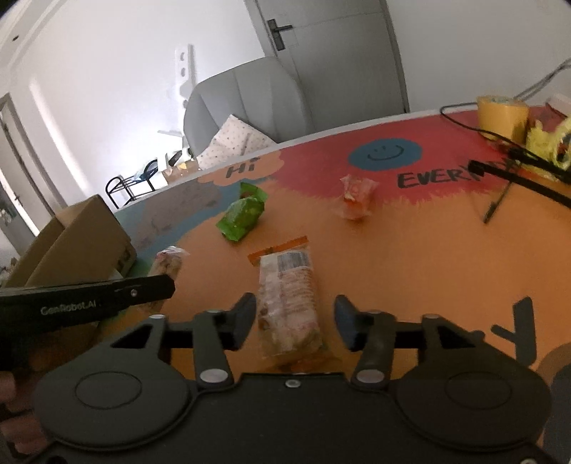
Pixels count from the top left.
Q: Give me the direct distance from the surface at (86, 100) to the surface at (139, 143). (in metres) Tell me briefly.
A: Roughly 0.70m.
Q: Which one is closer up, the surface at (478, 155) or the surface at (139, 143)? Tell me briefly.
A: Closer: the surface at (478, 155)
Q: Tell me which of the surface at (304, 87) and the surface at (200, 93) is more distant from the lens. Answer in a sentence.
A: I'd go with the surface at (304, 87).
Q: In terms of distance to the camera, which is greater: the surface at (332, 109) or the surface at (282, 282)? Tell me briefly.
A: the surface at (332, 109)
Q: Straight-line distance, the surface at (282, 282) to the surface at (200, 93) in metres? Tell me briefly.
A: Looks like 1.03m.
